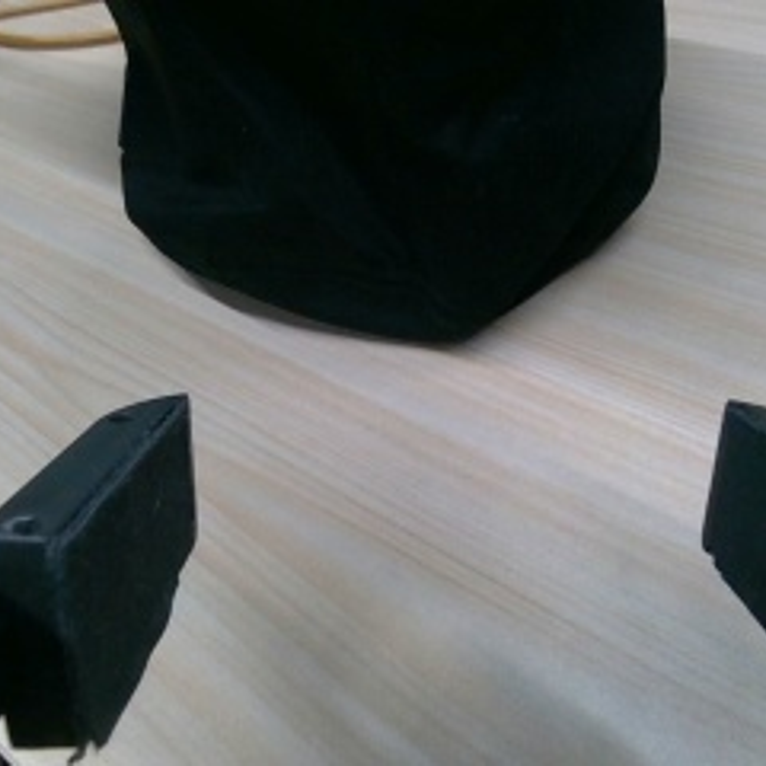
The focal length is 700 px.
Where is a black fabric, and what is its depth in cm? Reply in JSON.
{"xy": [394, 151], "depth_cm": 15.7}
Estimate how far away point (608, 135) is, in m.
0.18
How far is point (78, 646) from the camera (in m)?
0.06
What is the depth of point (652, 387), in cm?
17.6
